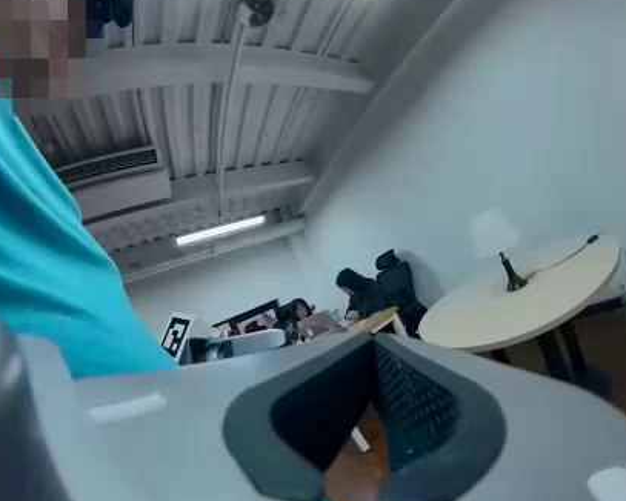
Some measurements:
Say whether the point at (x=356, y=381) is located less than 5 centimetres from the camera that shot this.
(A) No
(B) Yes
A
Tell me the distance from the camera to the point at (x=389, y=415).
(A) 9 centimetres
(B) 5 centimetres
A
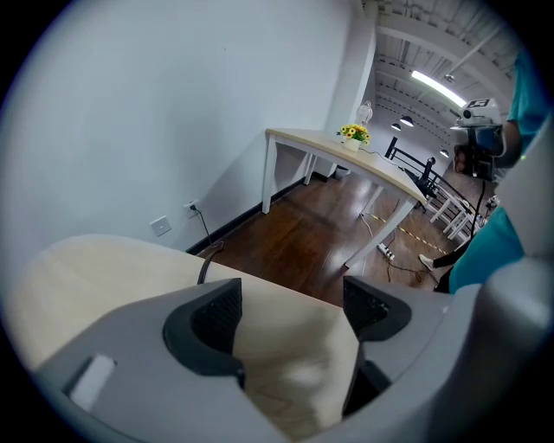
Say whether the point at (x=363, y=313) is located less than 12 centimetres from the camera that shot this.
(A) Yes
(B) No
A
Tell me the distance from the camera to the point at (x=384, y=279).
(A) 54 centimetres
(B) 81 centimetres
B
